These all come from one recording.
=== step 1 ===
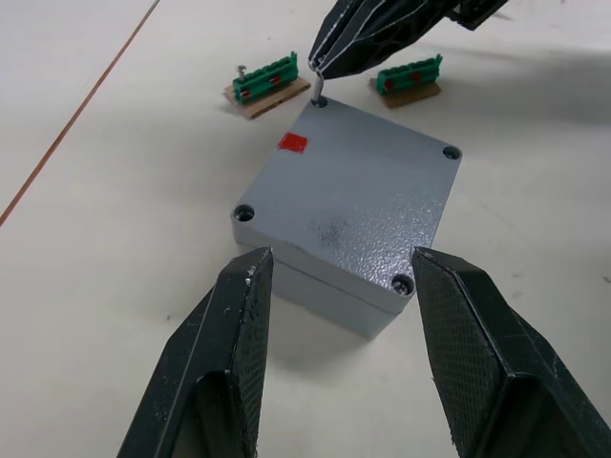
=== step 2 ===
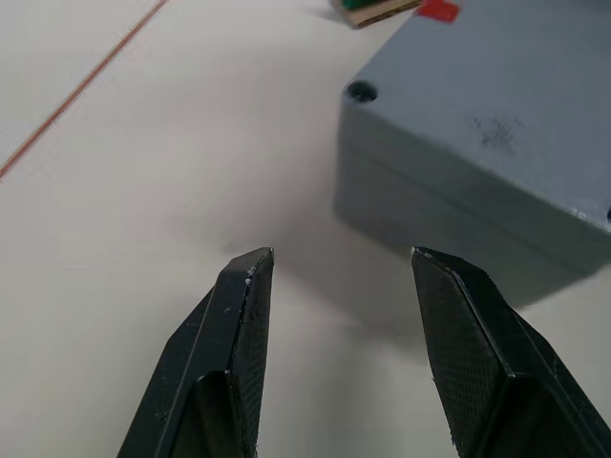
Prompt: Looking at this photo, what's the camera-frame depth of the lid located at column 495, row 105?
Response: Around 8.9 cm

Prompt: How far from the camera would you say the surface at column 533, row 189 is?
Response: Around 7.7 cm

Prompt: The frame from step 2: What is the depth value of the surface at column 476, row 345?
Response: Around 6.2 cm

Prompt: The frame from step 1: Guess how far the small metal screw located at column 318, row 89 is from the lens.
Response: Around 16.5 cm

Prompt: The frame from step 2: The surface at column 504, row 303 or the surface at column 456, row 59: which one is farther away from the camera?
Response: The surface at column 456, row 59

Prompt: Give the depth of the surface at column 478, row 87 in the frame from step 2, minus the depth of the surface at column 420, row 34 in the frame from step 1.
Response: -5.7 cm

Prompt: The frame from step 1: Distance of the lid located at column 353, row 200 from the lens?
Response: Around 14.3 cm

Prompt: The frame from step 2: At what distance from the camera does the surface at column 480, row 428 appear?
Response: Around 6.1 cm

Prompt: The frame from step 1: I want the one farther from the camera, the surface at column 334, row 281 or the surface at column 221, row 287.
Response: The surface at column 334, row 281

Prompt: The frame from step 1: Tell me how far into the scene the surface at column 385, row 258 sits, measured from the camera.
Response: Around 13.2 cm

